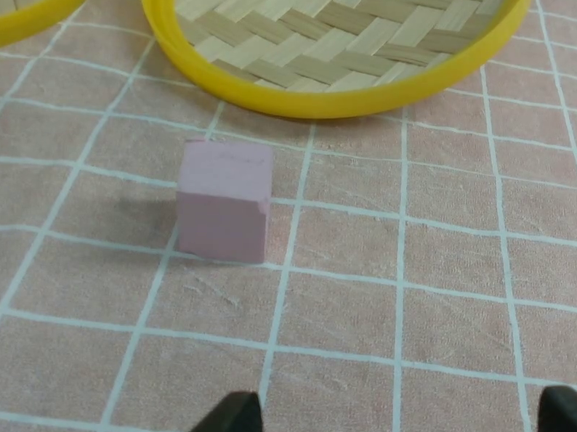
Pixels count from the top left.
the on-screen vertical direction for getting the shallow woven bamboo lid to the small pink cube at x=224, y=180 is down
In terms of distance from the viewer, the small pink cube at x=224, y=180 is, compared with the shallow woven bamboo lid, closer.
